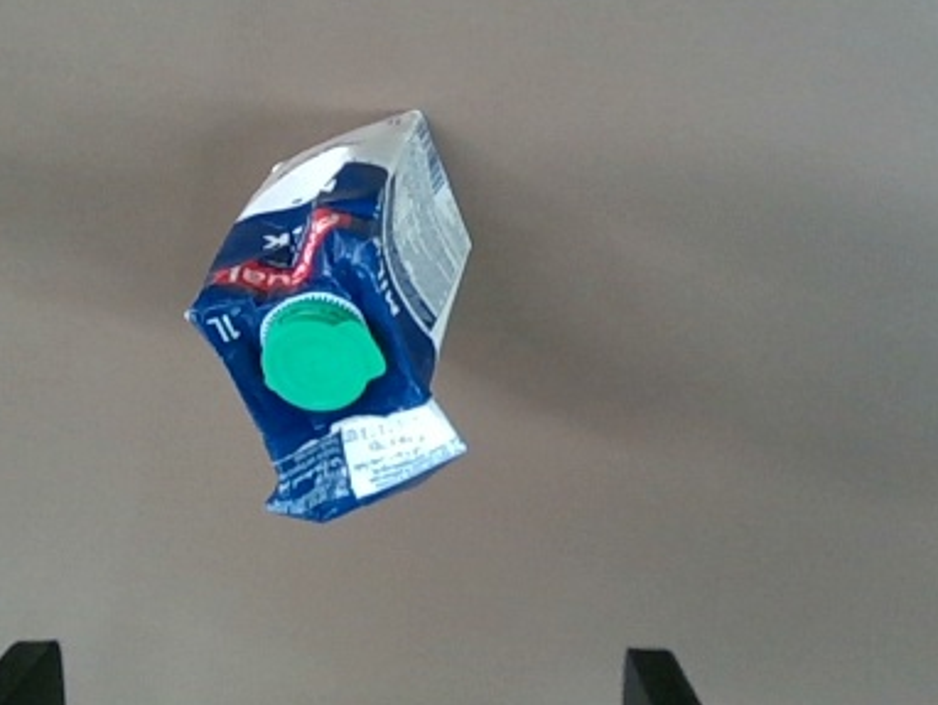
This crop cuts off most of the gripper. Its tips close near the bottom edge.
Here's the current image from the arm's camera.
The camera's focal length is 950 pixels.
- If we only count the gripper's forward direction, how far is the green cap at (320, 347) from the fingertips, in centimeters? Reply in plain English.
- Along the tool axis, the green cap at (320, 347) sits beyond the tool tip by 10.4 centimeters.
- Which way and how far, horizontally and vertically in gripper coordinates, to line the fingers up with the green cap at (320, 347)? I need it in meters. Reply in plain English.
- To center the green cap at (320, 347) on the tool axis, the gripper moves 0.015 meters left and 0.042 meters up.
